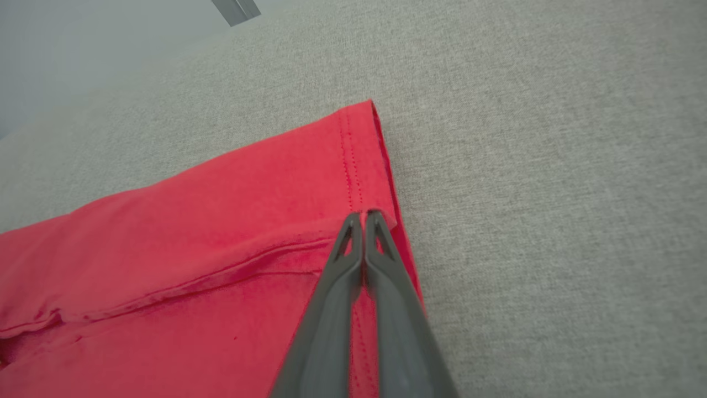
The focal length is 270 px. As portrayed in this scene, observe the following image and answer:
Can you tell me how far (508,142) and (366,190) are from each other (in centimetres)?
7.7

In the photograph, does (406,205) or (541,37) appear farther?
(541,37)

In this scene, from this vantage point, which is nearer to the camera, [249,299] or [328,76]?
[249,299]

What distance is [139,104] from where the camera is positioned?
25.9cm

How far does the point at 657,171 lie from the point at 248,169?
18.6cm

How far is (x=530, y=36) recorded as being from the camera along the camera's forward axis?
160mm

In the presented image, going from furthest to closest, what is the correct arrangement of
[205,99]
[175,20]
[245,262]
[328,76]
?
[175,20] > [205,99] > [328,76] > [245,262]

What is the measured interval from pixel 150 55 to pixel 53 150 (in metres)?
0.46

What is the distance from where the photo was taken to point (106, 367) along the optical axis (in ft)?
0.43

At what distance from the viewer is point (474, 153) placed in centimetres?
13.6

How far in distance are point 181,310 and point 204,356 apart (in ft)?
0.09

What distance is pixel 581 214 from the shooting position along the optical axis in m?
0.11

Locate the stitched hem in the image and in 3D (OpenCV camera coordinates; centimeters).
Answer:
[353,160], at (0.0, -1.7, 12.4)

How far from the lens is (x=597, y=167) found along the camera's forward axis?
0.386ft

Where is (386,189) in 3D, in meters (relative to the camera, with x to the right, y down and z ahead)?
(0.014, -0.003, 0.115)

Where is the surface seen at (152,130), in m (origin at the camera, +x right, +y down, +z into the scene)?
(-0.170, -0.057, 0.227)

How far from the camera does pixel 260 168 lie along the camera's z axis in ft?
0.46

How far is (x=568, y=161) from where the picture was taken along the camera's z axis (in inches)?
4.80
